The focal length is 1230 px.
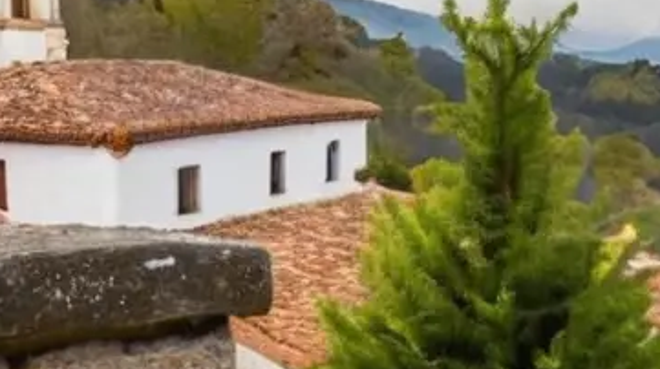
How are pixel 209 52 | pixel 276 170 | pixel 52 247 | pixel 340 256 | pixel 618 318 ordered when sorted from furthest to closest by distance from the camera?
pixel 209 52
pixel 276 170
pixel 340 256
pixel 618 318
pixel 52 247

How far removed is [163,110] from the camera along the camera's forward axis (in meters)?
18.7

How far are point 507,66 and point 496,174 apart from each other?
1.72ft

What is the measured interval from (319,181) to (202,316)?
20.4 metres

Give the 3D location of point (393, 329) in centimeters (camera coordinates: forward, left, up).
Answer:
(514, -27, -61)

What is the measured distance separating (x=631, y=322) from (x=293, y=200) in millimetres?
16584

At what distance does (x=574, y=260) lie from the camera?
515 centimetres

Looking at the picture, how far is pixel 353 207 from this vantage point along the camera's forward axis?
2180cm

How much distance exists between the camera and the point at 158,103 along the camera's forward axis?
19014 millimetres

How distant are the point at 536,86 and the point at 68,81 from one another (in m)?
14.8

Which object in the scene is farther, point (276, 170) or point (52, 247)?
point (276, 170)

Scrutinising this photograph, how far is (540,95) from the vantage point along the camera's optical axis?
501 centimetres

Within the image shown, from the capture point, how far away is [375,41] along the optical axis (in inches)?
2545

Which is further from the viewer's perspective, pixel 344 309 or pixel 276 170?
pixel 276 170

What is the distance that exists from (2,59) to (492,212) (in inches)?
697

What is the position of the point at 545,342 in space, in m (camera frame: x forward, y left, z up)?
(5.18, -0.92, -0.67)

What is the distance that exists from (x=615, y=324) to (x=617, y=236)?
1.75 feet

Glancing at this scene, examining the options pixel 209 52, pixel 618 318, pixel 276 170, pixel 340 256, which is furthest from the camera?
pixel 209 52

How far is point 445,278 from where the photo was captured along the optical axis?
525 cm

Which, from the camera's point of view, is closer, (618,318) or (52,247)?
(52,247)

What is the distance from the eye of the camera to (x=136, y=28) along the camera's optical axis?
4166 centimetres

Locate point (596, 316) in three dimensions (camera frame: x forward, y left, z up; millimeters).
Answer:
(5001, -1098, -545)

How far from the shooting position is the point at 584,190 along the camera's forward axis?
5767mm
